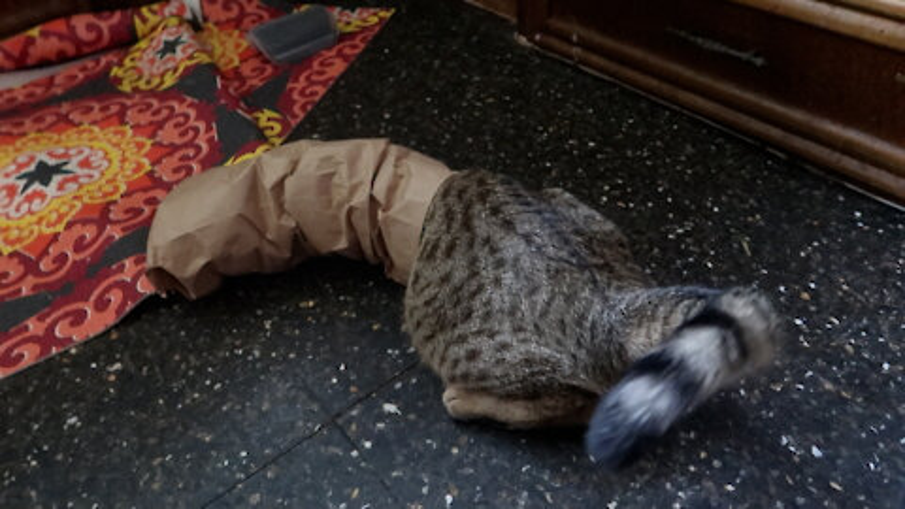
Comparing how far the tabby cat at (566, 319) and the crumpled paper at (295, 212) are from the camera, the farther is the crumpled paper.
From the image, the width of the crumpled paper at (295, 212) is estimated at 11.3 centimetres.
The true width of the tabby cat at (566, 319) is 19.4 centimetres.
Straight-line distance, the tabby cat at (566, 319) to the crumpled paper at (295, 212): 33.3 centimetres.
